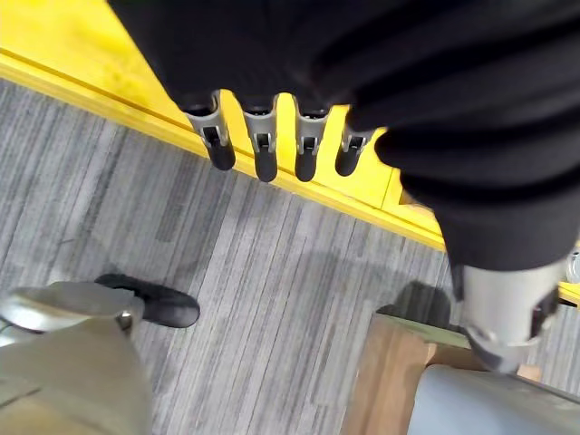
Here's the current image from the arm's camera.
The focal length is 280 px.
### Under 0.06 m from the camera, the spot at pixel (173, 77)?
no

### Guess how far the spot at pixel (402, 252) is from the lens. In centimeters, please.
72.0

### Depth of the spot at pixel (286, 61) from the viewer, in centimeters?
6.4

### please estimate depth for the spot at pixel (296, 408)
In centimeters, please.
67.7

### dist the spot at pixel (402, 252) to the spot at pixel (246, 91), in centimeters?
70.8

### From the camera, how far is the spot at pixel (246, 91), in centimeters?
7.7

